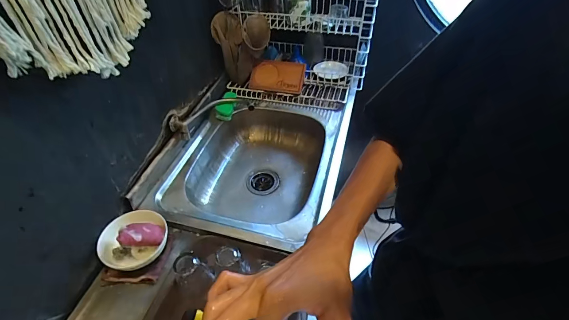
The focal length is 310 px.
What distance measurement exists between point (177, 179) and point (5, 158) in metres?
0.43

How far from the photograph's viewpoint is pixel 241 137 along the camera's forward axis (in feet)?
3.74

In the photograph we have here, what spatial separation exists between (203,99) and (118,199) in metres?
0.45

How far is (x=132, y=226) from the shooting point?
699mm

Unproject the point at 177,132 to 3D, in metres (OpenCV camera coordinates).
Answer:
(-0.316, -0.082, 0.899)

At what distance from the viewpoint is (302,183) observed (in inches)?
41.44

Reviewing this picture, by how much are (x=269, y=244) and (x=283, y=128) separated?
1.696 ft

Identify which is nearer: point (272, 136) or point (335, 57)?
point (272, 136)

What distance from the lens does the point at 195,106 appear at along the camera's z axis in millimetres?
1010

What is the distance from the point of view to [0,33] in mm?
389

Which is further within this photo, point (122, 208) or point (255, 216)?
point (255, 216)

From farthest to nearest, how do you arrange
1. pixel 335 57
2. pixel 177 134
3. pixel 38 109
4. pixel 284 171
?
pixel 335 57, pixel 284 171, pixel 177 134, pixel 38 109

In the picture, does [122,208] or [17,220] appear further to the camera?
[122,208]

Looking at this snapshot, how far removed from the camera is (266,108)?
112.5cm

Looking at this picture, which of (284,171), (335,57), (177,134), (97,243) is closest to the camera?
(97,243)

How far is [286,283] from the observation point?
0.25 meters

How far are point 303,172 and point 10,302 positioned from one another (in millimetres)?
805

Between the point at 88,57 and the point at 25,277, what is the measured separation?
411 mm

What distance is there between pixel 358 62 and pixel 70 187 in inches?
36.52

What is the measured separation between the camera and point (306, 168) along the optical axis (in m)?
1.11

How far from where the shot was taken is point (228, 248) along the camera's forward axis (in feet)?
2.15

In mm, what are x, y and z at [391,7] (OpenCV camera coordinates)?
(357, -506, 1016)

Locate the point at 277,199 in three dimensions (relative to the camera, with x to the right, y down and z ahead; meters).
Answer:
(-0.022, 0.129, 0.992)
